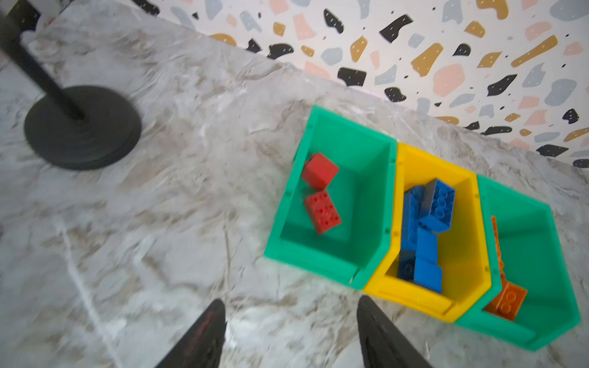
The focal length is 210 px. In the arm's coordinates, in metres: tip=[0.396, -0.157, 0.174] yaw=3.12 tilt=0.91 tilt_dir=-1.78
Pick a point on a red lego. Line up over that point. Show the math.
Red lego: pixel (322, 211)
Going straight down, the gripper lands at: (257, 297)
Error right in the image ≈ 0.076 m
Error up in the image ≈ 0.097 m
Image right, in the arm's axes = (cos(yaw), sin(yaw)) = (cos(3.12), sin(3.12)) = (-1.000, 0.022)
Image up, in the arm's axes = (-sin(yaw), cos(yaw)) = (-0.022, -1.000)
Move = error right × image right + error up × image up = 0.076 × (-1.000, 0.022) + 0.097 × (-0.022, -1.000) = (-0.078, -0.095) m
Goal = tip + move = (0.396, -0.157) + (-0.078, -0.095) = (0.318, -0.252) m
Distance to move = √((-0.078)² + (-0.095)²) = 0.123 m
Lined up already (within 0.02 m)? 0.123 ≥ 0.02, so no
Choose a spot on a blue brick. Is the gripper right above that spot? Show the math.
Blue brick: pixel (436, 208)
Going straight down, the gripper lands at: (257, 297)
Error right in the image ≈ 0.226 m
Error up in the image ≈ 0.100 m
Image right, in the arm's axes = (cos(yaw), sin(yaw)) = (cos(3.12), sin(3.12)) = (-1.000, 0.022)
Image up, in the arm's axes = (-sin(yaw), cos(yaw)) = (-0.022, -1.000)
Move = error right × image right + error up × image up = 0.226 × (-1.000, 0.022) + 0.100 × (-0.022, -1.000) = (-0.228, -0.095) m
Goal = tip + move = (0.396, -0.157) + (-0.228, -0.095) = (0.168, -0.252) m
Distance to move = √((-0.228)² + (-0.095)²) = 0.247 m
Lined up (within 0.02 m)? 0.247 ≥ 0.02, so no
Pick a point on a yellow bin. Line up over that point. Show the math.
Yellow bin: pixel (463, 258)
Going straight down, the gripper lands at: (257, 297)
Error right in the image ≈ 0.243 m
Error up in the image ≈ 0.040 m
Image right, in the arm's axes = (cos(yaw), sin(yaw)) = (cos(3.12), sin(3.12)) = (-1.000, 0.022)
Image up, in the arm's axes = (-sin(yaw), cos(yaw)) = (-0.022, -1.000)
Move = error right × image right + error up × image up = 0.243 × (-1.000, 0.022) + 0.040 × (-0.022, -1.000) = (-0.244, -0.035) m
Goal = tip + move = (0.396, -0.157) + (-0.244, -0.035) = (0.152, -0.192) m
Distance to move = √((-0.244)² + (-0.035)²) = 0.246 m
Lined up already (within 0.02 m)? 0.246 ≥ 0.02, so no
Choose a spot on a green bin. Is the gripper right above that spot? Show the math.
Green bin: pixel (363, 228)
Going straight down, the gripper lands at: (257, 297)
Error right in the image ≈ 0.124 m
Error up in the image ≈ 0.075 m
Image right, in the arm's axes = (cos(yaw), sin(yaw)) = (cos(3.12), sin(3.12)) = (-1.000, 0.022)
Image up, in the arm's axes = (-sin(yaw), cos(yaw)) = (-0.022, -1.000)
Move = error right × image right + error up × image up = 0.124 × (-1.000, 0.022) + 0.075 × (-0.022, -1.000) = (-0.126, -0.072) m
Goal = tip + move = (0.396, -0.157) + (-0.126, -0.072) = (0.270, -0.229) m
Distance to move = √((-0.126)² + (-0.072)²) = 0.145 m
Lined up (within 0.02 m)? 0.145 ≥ 0.02, so no
